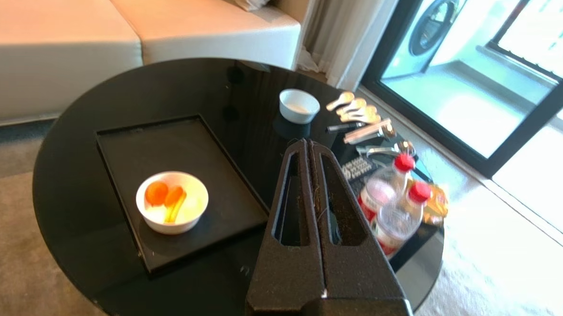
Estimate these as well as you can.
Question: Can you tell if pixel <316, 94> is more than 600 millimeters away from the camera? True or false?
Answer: true

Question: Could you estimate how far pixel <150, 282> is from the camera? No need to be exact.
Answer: 481 millimeters

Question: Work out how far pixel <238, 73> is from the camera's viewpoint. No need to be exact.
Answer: 1027 millimeters

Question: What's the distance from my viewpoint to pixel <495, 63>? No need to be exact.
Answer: 1692 millimeters

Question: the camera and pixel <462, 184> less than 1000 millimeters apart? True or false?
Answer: false

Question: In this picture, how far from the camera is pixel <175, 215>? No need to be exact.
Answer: 567 millimeters

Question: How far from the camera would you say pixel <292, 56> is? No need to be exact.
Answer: 1607 millimeters

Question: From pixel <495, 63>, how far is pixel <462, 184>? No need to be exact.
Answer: 704 millimeters

